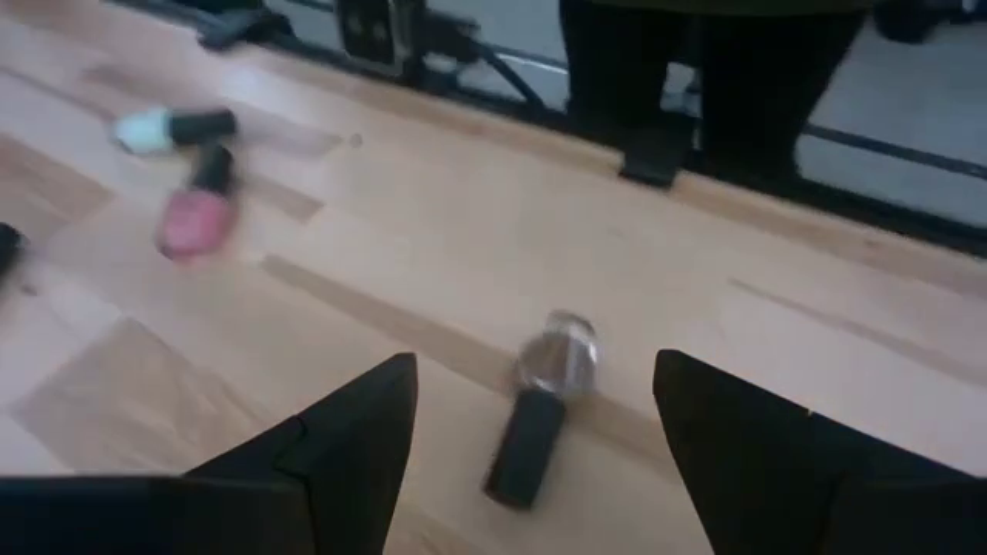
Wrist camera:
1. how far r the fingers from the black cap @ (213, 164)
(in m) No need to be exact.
Approximately 0.22 meters
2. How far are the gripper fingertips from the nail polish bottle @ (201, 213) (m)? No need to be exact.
Approximately 0.19 meters
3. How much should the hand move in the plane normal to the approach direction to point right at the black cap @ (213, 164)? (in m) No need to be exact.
Left: 0.15 meters, up: 0.03 meters
